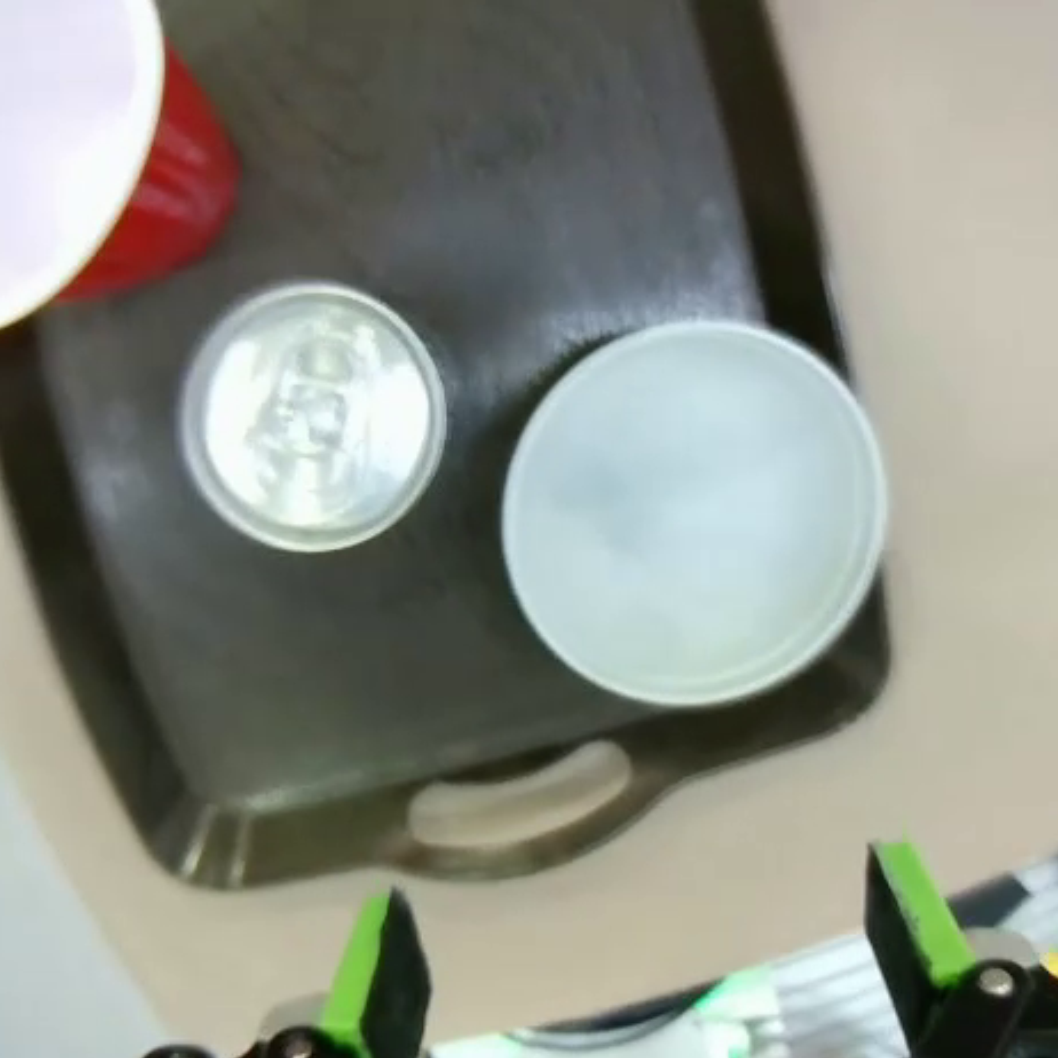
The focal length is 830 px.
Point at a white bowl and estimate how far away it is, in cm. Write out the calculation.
Position in the image: (697, 498)
Opposite edges: (504, 512), (885, 512)
Apparent size = 885 - 504 = 381 px
Actual size: about 12.5 cm
Distance from the camera = focal length * actual size / apparent size = 830 * 12.5 / 381 = 27.2 cm
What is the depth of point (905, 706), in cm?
34.8
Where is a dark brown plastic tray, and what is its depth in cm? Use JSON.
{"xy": [550, 177], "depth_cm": 24.8}
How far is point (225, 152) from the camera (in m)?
0.217
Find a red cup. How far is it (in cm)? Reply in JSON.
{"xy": [179, 207], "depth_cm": 18.6}
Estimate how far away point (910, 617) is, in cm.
33.4
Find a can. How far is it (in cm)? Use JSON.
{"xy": [312, 395], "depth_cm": 25.8}
